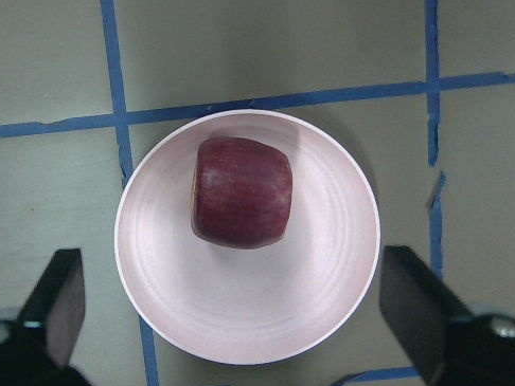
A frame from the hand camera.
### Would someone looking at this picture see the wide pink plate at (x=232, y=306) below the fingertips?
Yep.

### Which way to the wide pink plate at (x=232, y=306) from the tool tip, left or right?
right

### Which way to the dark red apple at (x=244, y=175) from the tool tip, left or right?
right

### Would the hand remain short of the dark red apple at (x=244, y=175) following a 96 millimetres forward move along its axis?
Yep.

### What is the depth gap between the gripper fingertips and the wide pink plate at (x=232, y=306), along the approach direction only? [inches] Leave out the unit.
8.5

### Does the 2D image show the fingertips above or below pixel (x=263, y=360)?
Above.

